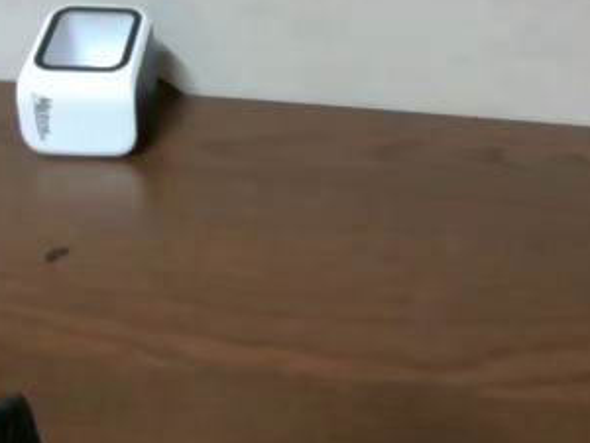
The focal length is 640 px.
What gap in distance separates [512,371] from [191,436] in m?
0.163

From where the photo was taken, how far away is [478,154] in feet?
1.732

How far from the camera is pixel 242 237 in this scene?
1.383ft

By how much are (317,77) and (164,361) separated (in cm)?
34.8

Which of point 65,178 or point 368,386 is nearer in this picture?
point 368,386

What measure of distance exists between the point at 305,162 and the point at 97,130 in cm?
16.0

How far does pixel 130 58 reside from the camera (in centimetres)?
49.9

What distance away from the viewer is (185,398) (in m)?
0.309

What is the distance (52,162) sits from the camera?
0.504 meters

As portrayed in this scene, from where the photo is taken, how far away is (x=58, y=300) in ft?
1.210

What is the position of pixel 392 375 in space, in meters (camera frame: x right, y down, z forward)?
(0.050, 0.077, 0.321)

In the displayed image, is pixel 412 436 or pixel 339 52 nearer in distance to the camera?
pixel 412 436

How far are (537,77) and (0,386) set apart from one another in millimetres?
487

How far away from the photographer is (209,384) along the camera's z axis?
316mm

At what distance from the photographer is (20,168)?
497mm

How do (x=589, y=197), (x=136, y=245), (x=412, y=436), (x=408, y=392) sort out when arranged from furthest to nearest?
1. (x=589, y=197)
2. (x=136, y=245)
3. (x=408, y=392)
4. (x=412, y=436)

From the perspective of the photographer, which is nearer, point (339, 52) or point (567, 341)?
point (567, 341)

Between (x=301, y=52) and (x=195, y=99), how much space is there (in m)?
0.111

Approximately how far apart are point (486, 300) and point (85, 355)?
0.223 meters

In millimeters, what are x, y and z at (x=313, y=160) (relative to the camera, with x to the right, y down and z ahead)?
(16, -49, 515)

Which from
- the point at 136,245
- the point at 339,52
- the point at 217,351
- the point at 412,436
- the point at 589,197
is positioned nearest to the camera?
the point at 412,436

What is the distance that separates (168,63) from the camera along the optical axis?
612mm

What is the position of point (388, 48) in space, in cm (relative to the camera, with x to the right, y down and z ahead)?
(8.6, -15.7, 57.2)
